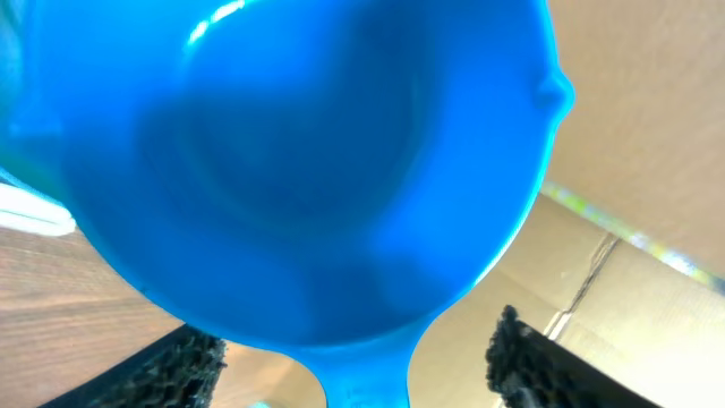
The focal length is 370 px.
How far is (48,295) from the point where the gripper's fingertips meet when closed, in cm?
29.7

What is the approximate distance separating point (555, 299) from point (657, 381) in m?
0.236

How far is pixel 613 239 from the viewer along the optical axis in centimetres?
81.9

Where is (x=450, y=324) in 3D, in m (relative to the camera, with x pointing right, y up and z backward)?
(0.196, -0.270, -0.829)

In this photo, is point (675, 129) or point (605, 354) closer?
point (675, 129)

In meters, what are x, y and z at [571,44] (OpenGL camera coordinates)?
(0.272, 0.209, -0.476)

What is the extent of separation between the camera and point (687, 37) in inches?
15.17

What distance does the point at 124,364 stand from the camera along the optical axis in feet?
0.219

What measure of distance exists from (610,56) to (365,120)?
0.496 m

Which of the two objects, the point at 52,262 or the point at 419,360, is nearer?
the point at 52,262

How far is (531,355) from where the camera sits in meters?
0.078

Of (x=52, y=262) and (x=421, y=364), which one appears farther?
(x=421, y=364)

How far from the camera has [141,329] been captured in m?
0.379

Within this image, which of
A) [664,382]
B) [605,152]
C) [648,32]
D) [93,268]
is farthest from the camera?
[664,382]

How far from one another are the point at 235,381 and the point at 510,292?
1.970 ft

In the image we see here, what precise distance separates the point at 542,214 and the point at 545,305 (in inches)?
8.08

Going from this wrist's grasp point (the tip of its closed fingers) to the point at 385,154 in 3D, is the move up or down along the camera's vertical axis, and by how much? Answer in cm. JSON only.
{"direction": "up", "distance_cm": 4.8}

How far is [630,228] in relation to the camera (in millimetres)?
770

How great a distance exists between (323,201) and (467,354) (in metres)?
0.816

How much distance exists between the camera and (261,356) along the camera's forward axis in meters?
0.699

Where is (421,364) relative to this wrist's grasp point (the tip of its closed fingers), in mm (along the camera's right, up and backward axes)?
(131, -321, -722)

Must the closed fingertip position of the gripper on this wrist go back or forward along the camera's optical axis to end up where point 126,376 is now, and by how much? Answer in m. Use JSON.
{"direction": "back", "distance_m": 0.033}

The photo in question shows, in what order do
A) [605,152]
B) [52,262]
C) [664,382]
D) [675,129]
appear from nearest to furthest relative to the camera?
[52,262]
[675,129]
[605,152]
[664,382]

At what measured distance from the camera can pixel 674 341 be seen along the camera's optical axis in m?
0.749

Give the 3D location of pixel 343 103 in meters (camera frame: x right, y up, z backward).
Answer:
(-0.006, 0.029, -0.105)

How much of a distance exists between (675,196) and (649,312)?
1.016 feet

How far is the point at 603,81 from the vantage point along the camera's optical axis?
0.495 m
